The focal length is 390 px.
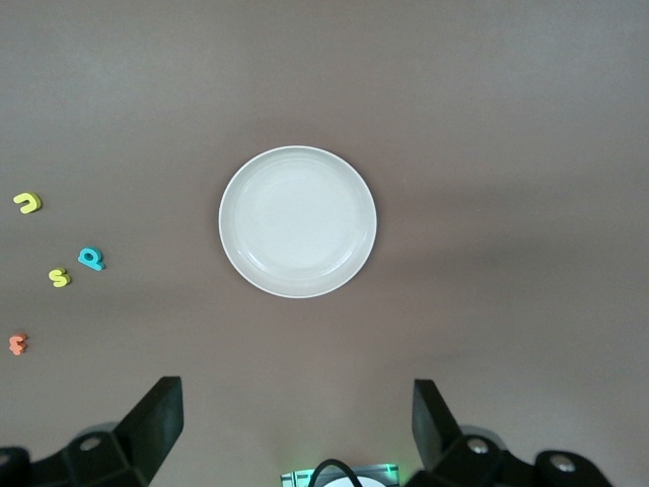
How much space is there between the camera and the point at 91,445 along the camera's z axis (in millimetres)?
101

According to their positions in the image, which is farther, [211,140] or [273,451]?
[273,451]

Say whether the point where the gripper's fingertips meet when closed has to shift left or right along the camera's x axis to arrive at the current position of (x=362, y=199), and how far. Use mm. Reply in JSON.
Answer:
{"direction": "right", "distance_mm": 55}

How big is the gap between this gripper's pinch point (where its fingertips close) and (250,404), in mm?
491

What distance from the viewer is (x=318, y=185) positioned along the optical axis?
500 mm

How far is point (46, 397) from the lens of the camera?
23.14 inches

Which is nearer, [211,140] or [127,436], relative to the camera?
[127,436]

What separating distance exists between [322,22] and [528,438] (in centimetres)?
69.4

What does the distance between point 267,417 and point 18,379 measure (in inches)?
14.64

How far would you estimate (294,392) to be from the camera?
23.63 inches

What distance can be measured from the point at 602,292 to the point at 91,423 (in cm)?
79.6

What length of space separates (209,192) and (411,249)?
276 mm

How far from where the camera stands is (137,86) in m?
0.460

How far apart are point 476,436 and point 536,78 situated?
49.4cm

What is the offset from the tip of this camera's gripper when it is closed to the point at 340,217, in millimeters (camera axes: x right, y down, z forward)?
(28, -96, 349)

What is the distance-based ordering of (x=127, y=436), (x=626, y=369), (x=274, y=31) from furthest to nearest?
(x=626, y=369), (x=274, y=31), (x=127, y=436)

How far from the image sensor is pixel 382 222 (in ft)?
1.709

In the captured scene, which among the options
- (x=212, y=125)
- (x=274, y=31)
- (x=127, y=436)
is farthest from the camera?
(x=212, y=125)

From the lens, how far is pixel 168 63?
0.453 m

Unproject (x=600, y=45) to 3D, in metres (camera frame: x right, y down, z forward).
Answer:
(0.326, -0.238, 0.463)

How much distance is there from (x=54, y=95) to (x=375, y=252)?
43.7 cm

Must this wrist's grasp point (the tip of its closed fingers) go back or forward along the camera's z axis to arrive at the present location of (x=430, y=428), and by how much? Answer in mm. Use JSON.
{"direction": "back", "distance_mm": 41}

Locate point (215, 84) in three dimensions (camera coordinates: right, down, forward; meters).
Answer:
(-0.132, -0.190, 0.462)

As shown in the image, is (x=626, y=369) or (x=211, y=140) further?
(x=626, y=369)

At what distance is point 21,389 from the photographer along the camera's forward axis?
1.908ft

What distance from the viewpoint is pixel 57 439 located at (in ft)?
2.009

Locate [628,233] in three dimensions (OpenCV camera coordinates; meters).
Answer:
(0.416, -0.015, 0.536)
